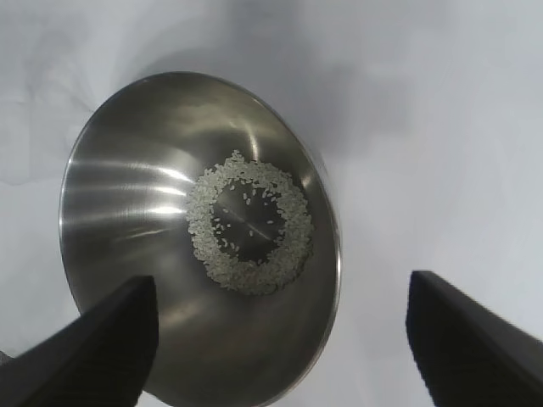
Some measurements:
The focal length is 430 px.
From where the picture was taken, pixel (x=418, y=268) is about 0.230 metres away.
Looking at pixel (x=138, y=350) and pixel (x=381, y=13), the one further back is pixel (x=381, y=13).
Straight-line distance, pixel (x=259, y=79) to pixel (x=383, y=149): 0.084 metres.
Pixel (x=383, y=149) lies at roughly 0.235 metres from the camera.
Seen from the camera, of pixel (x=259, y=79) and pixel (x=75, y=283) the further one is pixel (x=259, y=79).
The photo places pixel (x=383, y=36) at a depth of 0.233 metres.
